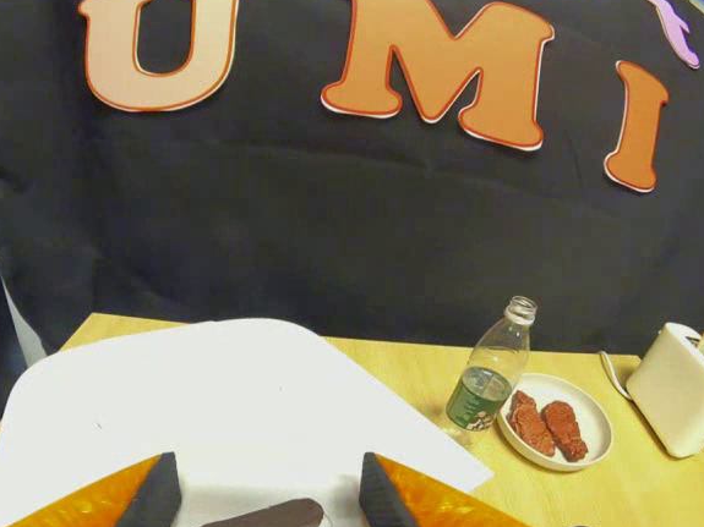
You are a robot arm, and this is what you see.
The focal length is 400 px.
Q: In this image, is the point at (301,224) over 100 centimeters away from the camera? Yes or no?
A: No.
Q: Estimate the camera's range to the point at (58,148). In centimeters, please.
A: The distance from the camera to the point at (58,148) is 56.7 centimeters.
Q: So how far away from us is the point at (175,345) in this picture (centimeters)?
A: The distance from the camera to the point at (175,345) is 27.4 centimeters.
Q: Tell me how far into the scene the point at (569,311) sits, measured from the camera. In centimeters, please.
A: The point at (569,311) lies at roughly 73.7 centimeters from the camera.
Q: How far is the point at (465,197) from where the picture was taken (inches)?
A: In this image, the depth of the point at (465,197) is roughly 24.8 inches.
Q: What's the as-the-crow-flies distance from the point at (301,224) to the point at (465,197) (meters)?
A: Taking depth into account, the point at (301,224) and the point at (465,197) are 0.279 meters apart.
